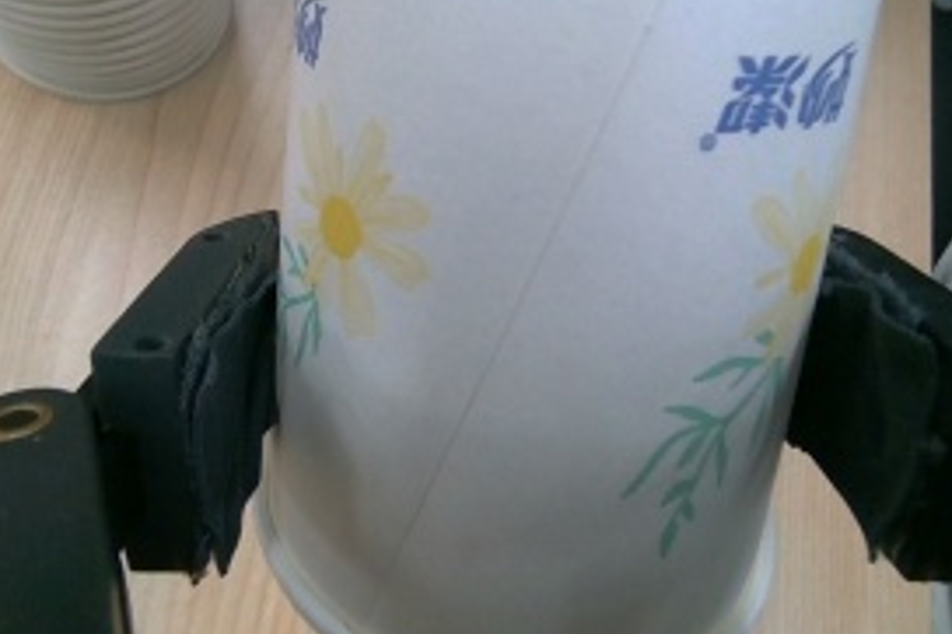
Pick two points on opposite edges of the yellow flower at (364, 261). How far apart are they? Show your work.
Physical size ≈ 2.0 cm
Edge pixels: (364, 127), (364, 334)
Size in pixels = 334 - 127 = 207 px
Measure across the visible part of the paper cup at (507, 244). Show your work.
Physical size ≈ 5.5 cm
Edge pixels: (284, 228), (821, 267)
Size in pixels = sqrt((821 - 284)^2 + (267 - 228)^2) = 538 px
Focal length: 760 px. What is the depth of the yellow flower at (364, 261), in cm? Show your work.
Depth = focal length * physical size / size in pixels = 760 * 2.0 / 207 = 7.3 cm
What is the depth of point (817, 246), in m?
0.075
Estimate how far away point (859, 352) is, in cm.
8.2
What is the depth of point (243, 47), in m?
0.229
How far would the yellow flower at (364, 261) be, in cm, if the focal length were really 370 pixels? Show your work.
Depth = focal length * physical size / size in pixels = 370 * 2.0 / 207 = 3.6 cm
